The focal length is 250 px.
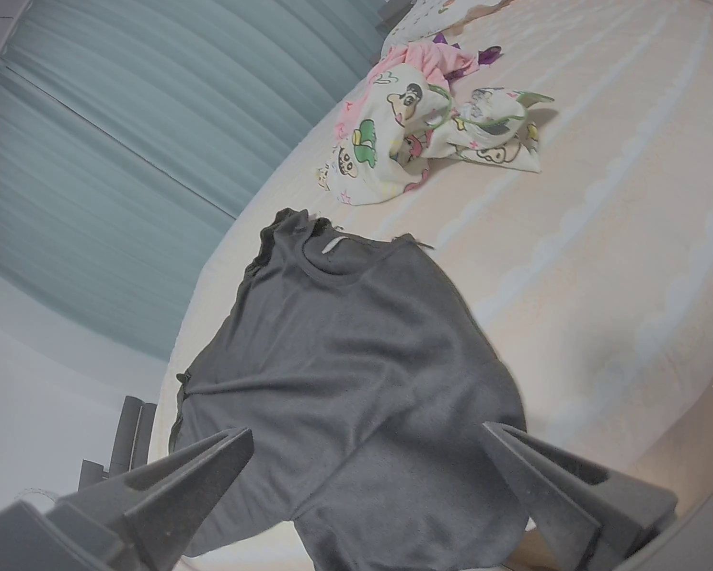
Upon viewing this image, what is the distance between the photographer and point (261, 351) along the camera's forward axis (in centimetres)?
30.0

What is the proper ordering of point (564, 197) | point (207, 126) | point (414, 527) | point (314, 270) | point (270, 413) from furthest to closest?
1. point (207, 126)
2. point (314, 270)
3. point (270, 413)
4. point (564, 197)
5. point (414, 527)

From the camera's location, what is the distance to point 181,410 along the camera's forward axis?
1.443 feet

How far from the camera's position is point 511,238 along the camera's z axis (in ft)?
0.495

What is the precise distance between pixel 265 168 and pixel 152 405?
2123mm

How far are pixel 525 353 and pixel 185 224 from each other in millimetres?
1927

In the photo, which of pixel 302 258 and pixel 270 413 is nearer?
pixel 270 413

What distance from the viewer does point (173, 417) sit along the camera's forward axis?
1.625 feet

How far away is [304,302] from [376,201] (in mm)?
146

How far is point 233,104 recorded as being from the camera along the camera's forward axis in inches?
46.89

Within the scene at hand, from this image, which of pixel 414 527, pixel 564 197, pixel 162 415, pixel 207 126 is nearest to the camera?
pixel 414 527

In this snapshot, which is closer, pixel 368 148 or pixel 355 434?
pixel 355 434

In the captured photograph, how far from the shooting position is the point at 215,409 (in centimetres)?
32.2

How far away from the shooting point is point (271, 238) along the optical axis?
0.434m

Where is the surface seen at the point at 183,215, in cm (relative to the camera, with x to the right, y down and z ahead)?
(-115.9, -49.3, 145.1)

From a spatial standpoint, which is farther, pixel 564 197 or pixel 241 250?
pixel 241 250

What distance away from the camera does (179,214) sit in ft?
4.727

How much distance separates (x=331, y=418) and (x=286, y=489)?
0.077m

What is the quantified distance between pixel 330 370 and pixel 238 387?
17.9 cm

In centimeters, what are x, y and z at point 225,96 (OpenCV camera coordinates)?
(-74.8, -110.9, 114.8)

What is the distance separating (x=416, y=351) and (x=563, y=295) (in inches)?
3.65

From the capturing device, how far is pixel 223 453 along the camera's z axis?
2.57 inches

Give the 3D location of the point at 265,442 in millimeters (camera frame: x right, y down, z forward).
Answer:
(-90, 152, 207)
